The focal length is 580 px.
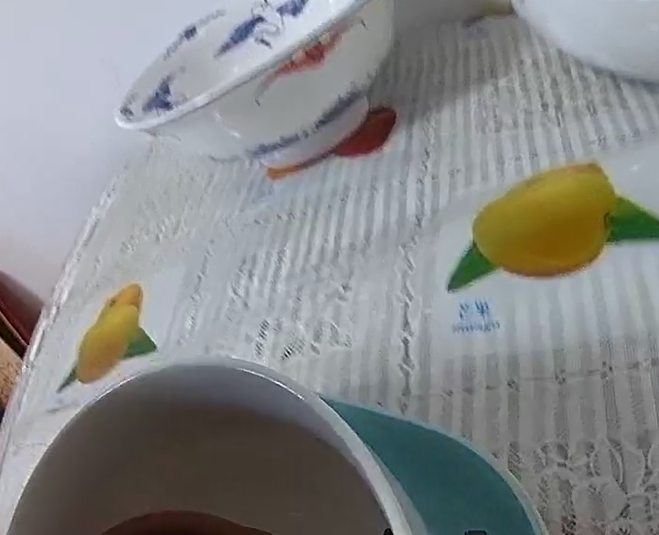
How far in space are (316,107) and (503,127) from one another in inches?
3.56

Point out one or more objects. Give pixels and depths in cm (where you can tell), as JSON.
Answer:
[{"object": "white bowl", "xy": [197, 437], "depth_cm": 14.2}, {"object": "teal plate", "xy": [471, 483], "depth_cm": 12.5}, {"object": "blue-patterned bowl", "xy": [271, 48]}]

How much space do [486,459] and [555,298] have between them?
0.272 ft

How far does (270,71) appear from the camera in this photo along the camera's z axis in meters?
0.253

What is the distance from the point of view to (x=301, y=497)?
0.131 meters

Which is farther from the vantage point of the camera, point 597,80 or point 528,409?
point 597,80

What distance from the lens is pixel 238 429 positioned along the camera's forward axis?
13.9 centimetres

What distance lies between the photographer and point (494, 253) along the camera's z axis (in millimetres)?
211

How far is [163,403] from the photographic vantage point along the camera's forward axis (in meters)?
0.138

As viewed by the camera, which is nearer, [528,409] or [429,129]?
[528,409]

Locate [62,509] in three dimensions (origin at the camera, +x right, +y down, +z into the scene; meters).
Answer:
(-0.074, 0.059, 0.134)

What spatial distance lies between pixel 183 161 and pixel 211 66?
3.02 inches

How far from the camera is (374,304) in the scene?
227mm

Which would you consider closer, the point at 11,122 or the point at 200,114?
the point at 200,114

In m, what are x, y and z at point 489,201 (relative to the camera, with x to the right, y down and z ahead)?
(0.065, -0.029, 0.236)

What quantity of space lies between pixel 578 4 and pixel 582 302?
0.405ft

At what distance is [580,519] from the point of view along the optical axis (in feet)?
0.452

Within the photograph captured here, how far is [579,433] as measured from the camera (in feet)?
0.507
